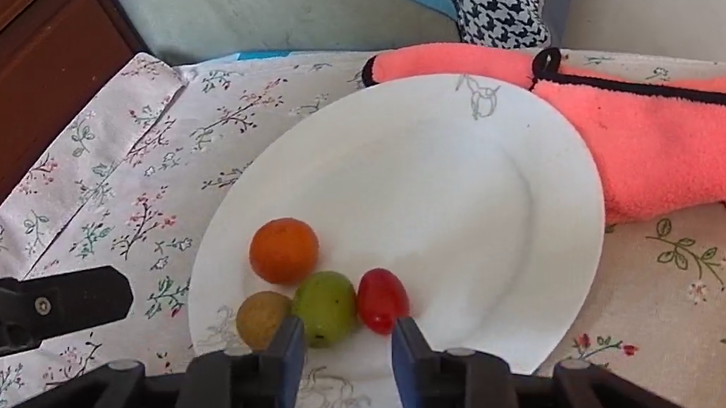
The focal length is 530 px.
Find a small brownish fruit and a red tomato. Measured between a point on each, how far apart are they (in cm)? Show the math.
Small brownish fruit: pixel (262, 318), depth ≈ 22.0 cm
Red tomato: pixel (382, 299), depth ≈ 20.9 cm
Gap across the image ≈ 5.1 cm
Depth gap = 22.0 - 20.9 = 1.1 cm
Total distance = √(gap across the image² + depth gap²) = √(5.1² + 1.1²) = 5.2 cm
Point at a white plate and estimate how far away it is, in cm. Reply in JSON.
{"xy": [456, 183], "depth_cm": 25.5}
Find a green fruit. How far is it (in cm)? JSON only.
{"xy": [325, 308], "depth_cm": 21.2}
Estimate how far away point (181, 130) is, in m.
0.425
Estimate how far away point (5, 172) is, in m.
0.399
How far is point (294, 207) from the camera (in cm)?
29.2
